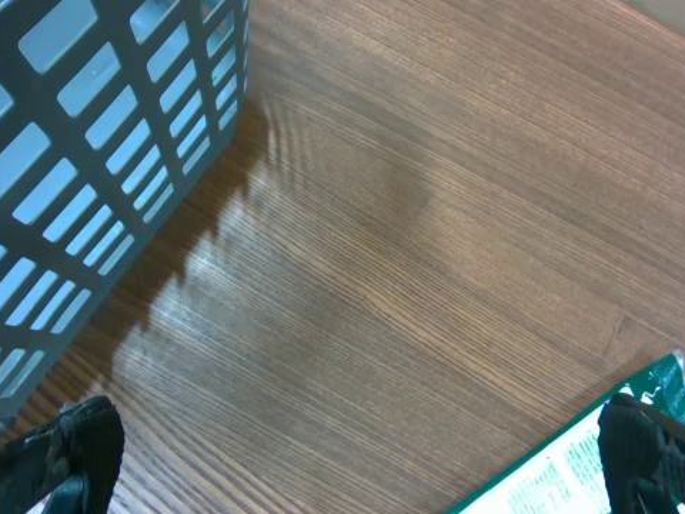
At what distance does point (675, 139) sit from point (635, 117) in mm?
38

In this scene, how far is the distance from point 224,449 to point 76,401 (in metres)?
0.092

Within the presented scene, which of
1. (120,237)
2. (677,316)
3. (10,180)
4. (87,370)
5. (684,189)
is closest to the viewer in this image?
(10,180)

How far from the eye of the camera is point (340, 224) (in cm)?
32.7

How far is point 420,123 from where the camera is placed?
0.359m

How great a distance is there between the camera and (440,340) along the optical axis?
307mm

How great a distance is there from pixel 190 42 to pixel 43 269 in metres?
0.114

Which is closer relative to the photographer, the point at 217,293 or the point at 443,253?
the point at 217,293

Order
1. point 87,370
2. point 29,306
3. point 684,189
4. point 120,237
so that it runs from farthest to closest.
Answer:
point 684,189
point 87,370
point 120,237
point 29,306

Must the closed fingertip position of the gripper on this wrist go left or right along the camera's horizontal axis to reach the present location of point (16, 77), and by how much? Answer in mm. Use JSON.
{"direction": "left", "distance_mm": 94}

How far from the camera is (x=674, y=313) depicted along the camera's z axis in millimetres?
326

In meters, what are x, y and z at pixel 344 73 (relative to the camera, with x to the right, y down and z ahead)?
(0.002, -0.145, 0.368)

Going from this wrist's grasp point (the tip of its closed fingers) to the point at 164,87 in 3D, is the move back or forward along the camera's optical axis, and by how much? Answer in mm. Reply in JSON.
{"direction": "forward", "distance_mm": 108}

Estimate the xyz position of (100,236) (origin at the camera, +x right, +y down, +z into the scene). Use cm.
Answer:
(-11.5, -1.0, 22.6)

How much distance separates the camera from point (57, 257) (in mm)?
201

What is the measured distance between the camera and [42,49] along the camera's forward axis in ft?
0.442

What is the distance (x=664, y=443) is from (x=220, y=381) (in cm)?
25.6

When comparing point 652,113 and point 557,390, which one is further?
point 652,113

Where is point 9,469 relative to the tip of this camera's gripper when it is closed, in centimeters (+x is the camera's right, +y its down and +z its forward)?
(-5.1, -0.4, -2.7)

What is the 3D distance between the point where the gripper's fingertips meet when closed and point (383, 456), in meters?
0.209

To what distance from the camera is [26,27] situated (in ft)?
0.417

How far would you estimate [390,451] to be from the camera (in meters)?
0.284

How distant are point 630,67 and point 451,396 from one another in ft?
1.087

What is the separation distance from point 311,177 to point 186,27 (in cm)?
15.4

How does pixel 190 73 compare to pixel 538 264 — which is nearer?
pixel 190 73

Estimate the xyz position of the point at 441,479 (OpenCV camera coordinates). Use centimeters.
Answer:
(6.1, 13.7, 28.1)

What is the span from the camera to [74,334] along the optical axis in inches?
10.71
